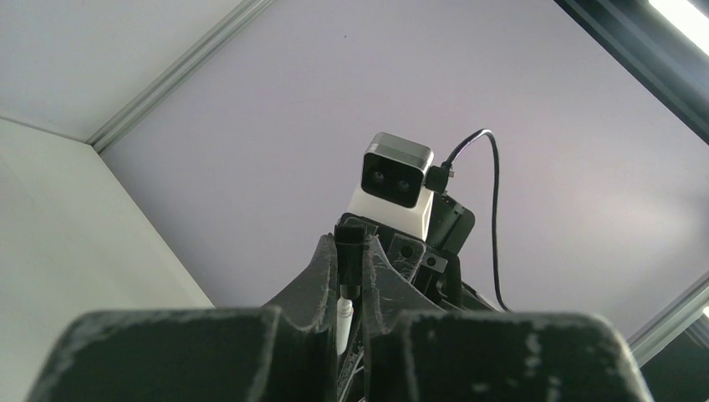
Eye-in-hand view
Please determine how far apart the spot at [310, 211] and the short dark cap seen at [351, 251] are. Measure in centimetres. 62.5 centimetres
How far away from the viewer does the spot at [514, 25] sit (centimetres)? 74.2 centimetres
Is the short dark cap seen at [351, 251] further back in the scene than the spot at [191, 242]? nope
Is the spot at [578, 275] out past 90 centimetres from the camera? nope
